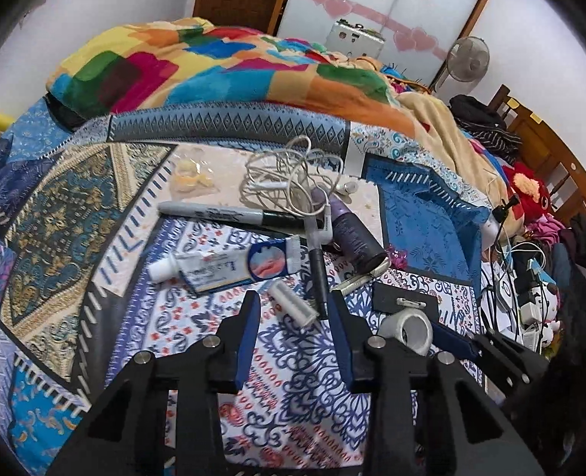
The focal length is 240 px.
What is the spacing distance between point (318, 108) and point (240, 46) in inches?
13.32

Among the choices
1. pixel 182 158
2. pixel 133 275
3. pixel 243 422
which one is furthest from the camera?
pixel 182 158

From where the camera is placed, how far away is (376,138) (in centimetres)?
28.4

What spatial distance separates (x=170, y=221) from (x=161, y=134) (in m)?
0.212

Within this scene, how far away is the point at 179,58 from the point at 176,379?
0.514 m

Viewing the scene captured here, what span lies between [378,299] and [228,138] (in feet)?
0.878

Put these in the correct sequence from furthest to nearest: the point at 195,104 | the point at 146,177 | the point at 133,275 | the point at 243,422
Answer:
1. the point at 195,104
2. the point at 146,177
3. the point at 133,275
4. the point at 243,422

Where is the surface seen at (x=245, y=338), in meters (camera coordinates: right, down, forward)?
(-0.019, 0.041, 0.087)

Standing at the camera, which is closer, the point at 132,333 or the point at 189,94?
the point at 132,333

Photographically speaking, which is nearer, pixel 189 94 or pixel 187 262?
pixel 187 262

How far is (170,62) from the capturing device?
311 millimetres

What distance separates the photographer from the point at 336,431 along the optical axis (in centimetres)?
10.9

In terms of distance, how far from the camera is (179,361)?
68 millimetres

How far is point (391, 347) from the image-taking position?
0.242 feet

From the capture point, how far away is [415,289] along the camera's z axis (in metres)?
0.184

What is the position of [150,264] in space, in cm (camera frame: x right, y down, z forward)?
(-9.7, 1.8, 13.7)

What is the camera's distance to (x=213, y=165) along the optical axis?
0.195 meters

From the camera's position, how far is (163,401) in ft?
0.186

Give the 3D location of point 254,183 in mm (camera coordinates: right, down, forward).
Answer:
(-31, -44, 183)

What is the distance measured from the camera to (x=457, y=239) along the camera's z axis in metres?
0.245

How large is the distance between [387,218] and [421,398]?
185mm

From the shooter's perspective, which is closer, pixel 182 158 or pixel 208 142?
pixel 182 158

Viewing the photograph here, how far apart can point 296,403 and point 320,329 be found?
0.052 metres
